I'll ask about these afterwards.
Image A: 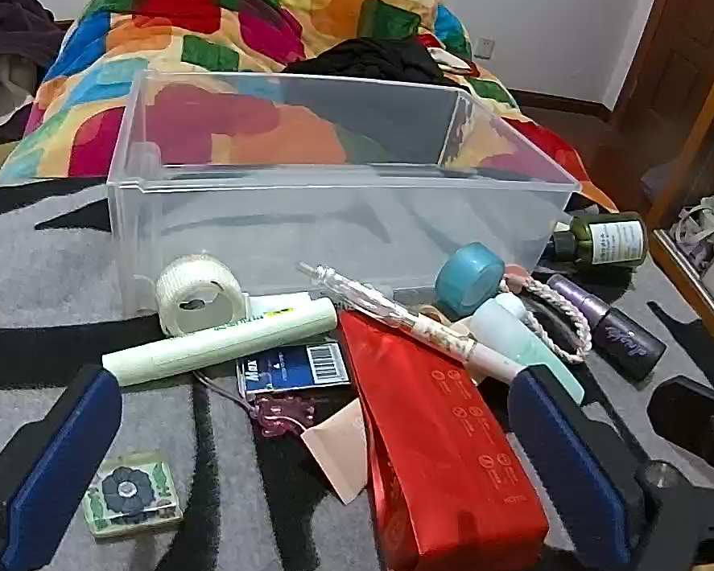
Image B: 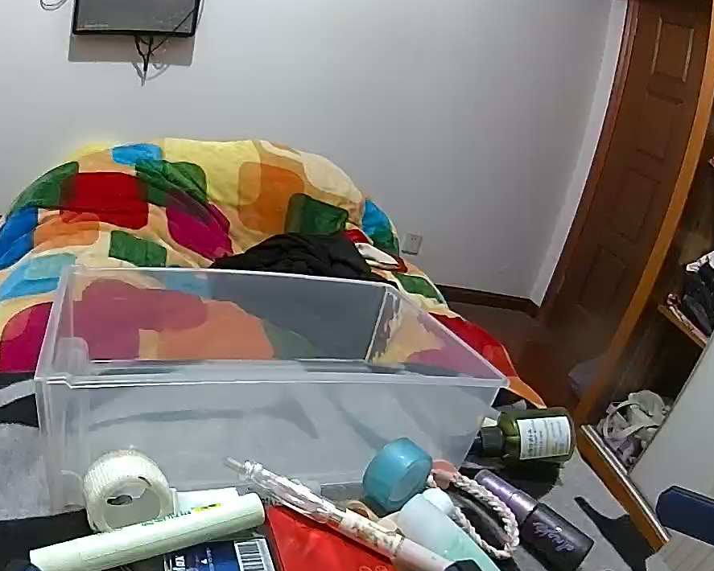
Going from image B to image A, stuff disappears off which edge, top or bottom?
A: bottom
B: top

B

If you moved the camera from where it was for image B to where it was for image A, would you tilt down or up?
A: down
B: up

A

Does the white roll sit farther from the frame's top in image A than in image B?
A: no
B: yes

A

